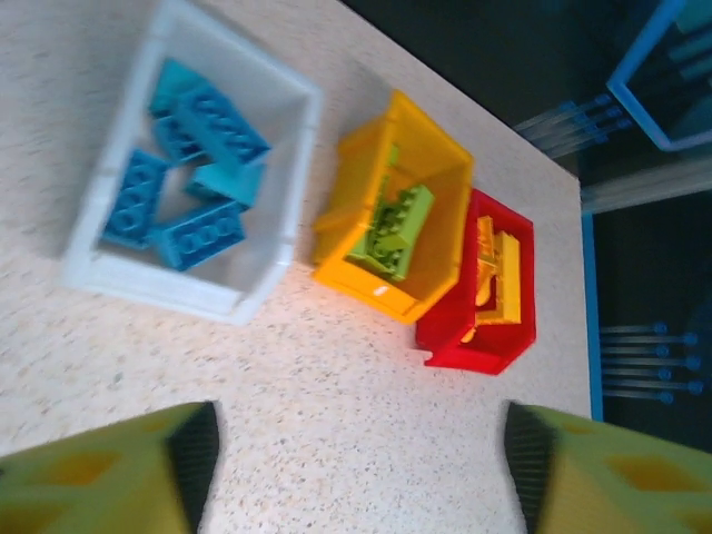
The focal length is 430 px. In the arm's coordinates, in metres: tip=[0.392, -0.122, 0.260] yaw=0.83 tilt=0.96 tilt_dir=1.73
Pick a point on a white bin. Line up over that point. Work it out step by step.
White bin: pixel (167, 295)
Spot straight below the gripper: (106, 381)
Gap right in the image: about 0.021 m
Gap up in the image: about 0.054 m
Image right, in the arm's axes = (cos(yaw), sin(yaw)) = (cos(0.83), sin(0.83)) = (0.675, 0.738)
Image up, in the arm's axes = (-sin(yaw), cos(yaw)) = (-0.738, 0.675)
Move = gap right * image right + gap up * image up = 0.021 * (0.675, 0.738) + 0.054 * (-0.738, 0.675) = (-0.026, 0.052) m
New position = tip + move = (0.392, -0.122) + (-0.026, 0.052) = (0.366, -0.070) m
Length of the move = sqrt((-0.026)^2 + 0.052^2) = 0.058 m
Lined up to begin with (within 0.02 m)? 0.058 >= 0.02, so no
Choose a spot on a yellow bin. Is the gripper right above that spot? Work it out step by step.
Yellow bin: pixel (367, 284)
Spot straight below the gripper: (106, 381)
Gap right in the image: about 0.186 m
Gap up in the image: about 0.082 m
Image right, in the arm's axes = (cos(yaw), sin(yaw)) = (cos(0.83), sin(0.83)) = (0.675, 0.738)
Image up, in the arm's axes = (-sin(yaw), cos(yaw)) = (-0.738, 0.675)
Move = gap right * image right + gap up * image up = 0.186 * (0.675, 0.738) + 0.082 * (-0.738, 0.675) = (0.065, 0.193) m
New position = tip + move = (0.392, -0.122) + (0.065, 0.193) = (0.457, 0.071) m
Length of the move = sqrt(0.065^2 + 0.193^2) = 0.204 m
Lined up (within 0.02 m)? 0.204 >= 0.02, so no
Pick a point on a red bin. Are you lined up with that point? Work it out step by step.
Red bin: pixel (478, 350)
Spot straight below the gripper: (106, 381)
Gap right in the image: about 0.344 m
Gap up in the image: about 0.029 m
Image right, in the arm's axes = (cos(yaw), sin(yaw)) = (cos(0.83), sin(0.83)) = (0.675, 0.738)
Image up, in the arm's axes = (-sin(yaw), cos(yaw)) = (-0.738, 0.675)
Move = gap right * image right + gap up * image up = 0.344 * (0.675, 0.738) + 0.029 * (-0.738, 0.675) = (0.211, 0.273) m
New position = tip + move = (0.392, -0.122) + (0.211, 0.273) = (0.603, 0.151) m
Length of the move = sqrt(0.211^2 + 0.273^2) = 0.345 m
Lined up (within 0.02 m)? 0.345 >= 0.02, so no
